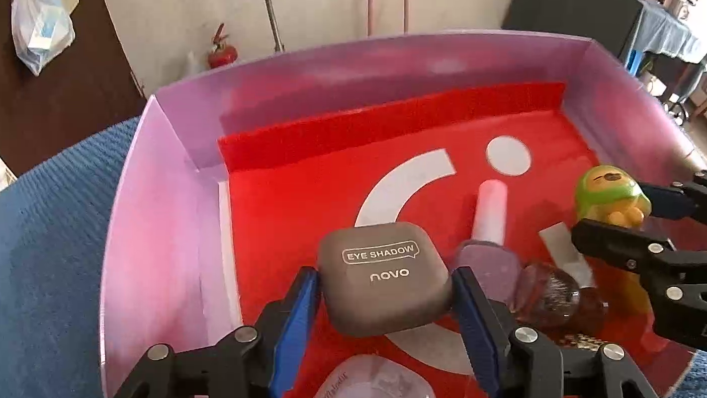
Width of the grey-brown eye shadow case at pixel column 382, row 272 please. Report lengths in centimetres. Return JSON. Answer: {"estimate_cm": 5}
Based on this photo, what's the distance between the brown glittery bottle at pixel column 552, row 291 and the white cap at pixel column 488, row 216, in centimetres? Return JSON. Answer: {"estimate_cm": 5}
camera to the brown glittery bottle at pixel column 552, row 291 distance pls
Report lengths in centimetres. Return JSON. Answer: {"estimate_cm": 12}
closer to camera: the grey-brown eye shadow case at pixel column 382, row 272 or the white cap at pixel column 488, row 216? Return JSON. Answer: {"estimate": "grey-brown eye shadow case"}
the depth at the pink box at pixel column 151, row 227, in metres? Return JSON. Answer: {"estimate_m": 0.11}
